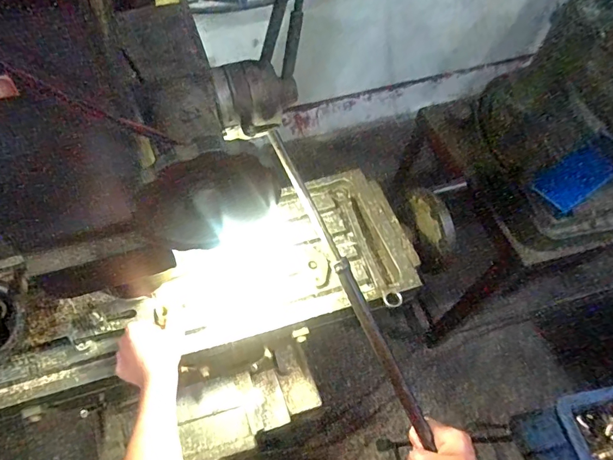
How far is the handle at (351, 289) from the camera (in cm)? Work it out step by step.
Edge pixels: (272, 129), (433, 451)
Actual size ≈ 38.5 cm
Apparent size = √((433 − 272)² + (451 − 129)²) = 360 px
Focal length ≈ 420 px
Distance = focal length × actual size ÷ apparent size = 420 × 38.5 ÷ 360 = 44.9 cm
